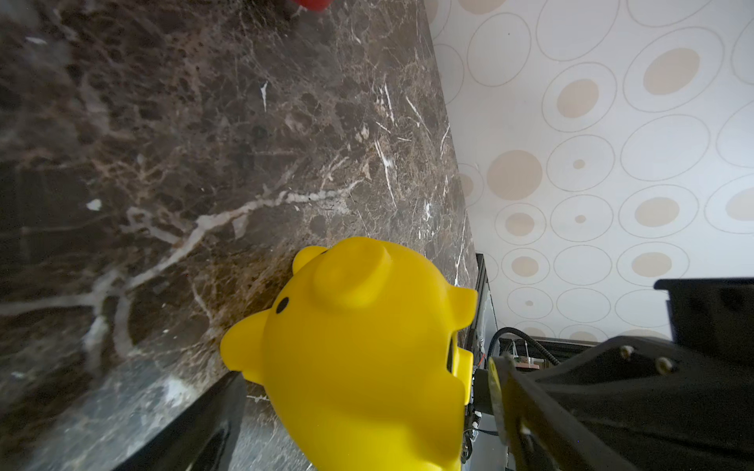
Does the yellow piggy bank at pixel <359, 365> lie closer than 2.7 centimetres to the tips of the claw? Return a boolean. True
